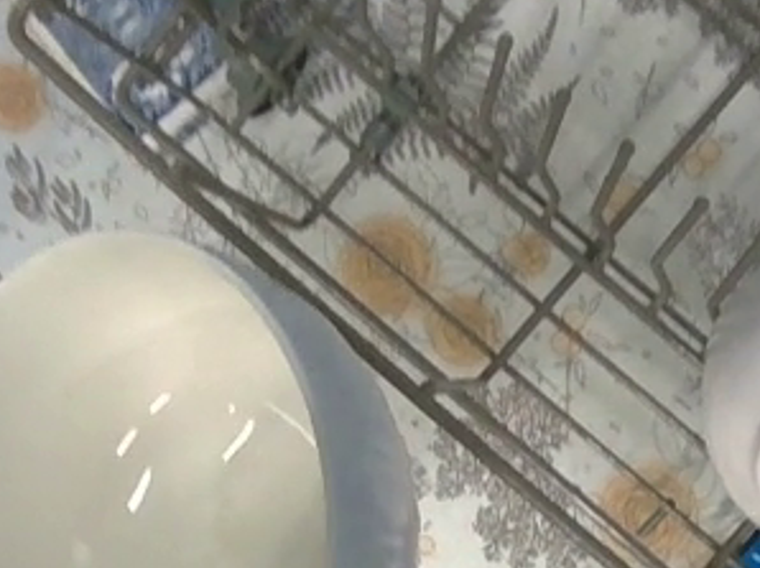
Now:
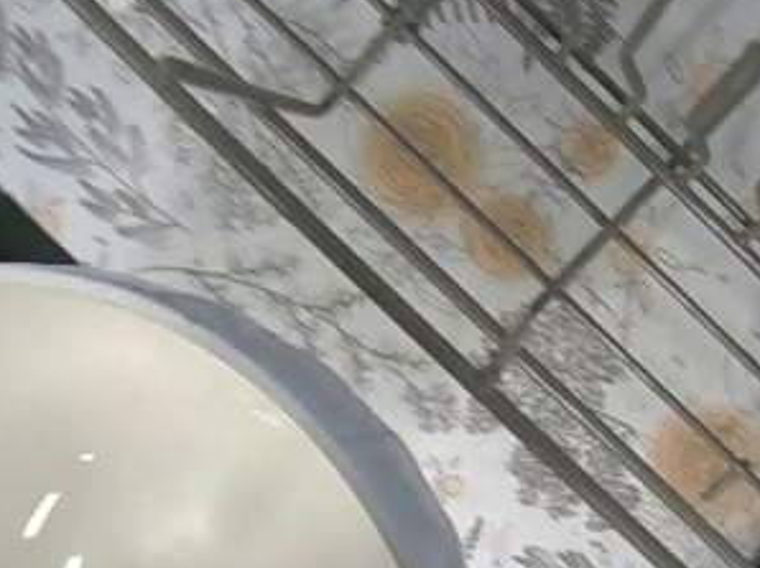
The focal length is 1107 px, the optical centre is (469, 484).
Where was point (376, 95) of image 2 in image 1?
[350, 217]
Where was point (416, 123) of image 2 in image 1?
[384, 239]
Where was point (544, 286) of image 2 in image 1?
[492, 360]
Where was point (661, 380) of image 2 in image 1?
[602, 440]
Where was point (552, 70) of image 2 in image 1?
[492, 190]
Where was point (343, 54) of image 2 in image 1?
[321, 185]
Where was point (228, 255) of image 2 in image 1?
hidden
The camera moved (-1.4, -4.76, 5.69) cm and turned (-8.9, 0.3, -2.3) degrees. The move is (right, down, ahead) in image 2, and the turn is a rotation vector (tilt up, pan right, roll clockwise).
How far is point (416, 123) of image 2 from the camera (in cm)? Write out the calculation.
In image 1: (384, 239)
Lens distortion: small
Corrected for the turn = (384, 239) rotated by (8.9, -0.3, 2.3) degrees = (388, 47)
Disparity in y = 47 - 123 = -76 px
Pixels from centre = 47 - 484 = -437 px
Depth = (focal length * move down - pixels from centre * move ahead) / disparity = (1107 * (-4.76) - (-437) * 5.69) / (-76) = (-5269.32 - (-2486.53)) / (-76) = -2782.79 / (-76) = 36.6 cm
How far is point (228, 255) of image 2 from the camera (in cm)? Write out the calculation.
In image 1: hidden, so can't triangulate
Depth by eye ≈ 39.2 cm
